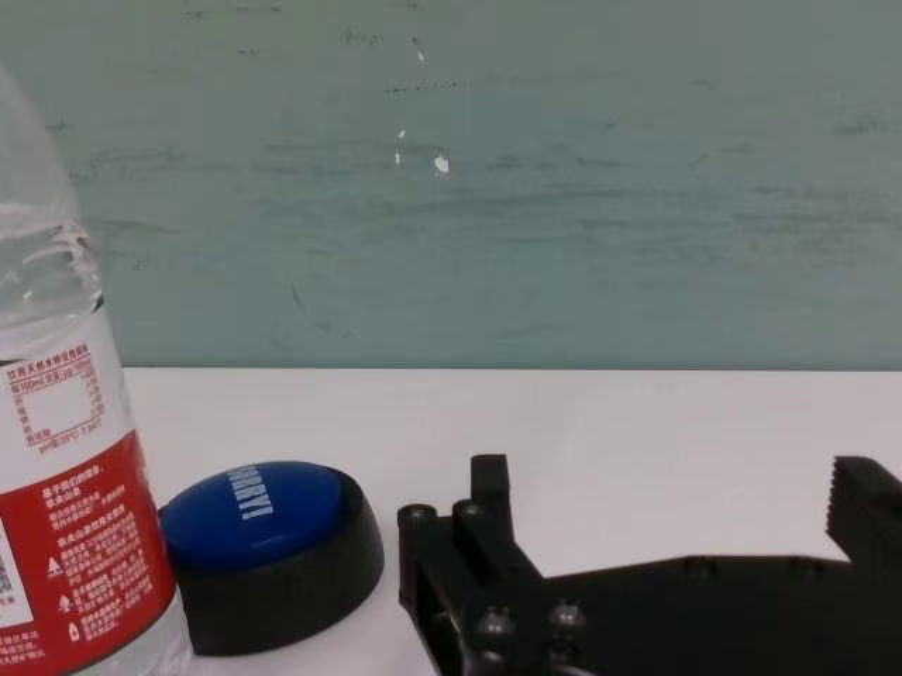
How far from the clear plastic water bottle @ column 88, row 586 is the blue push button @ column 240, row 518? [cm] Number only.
7.3
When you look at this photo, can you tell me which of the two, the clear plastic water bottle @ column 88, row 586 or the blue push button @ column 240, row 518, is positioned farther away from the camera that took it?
blue push button
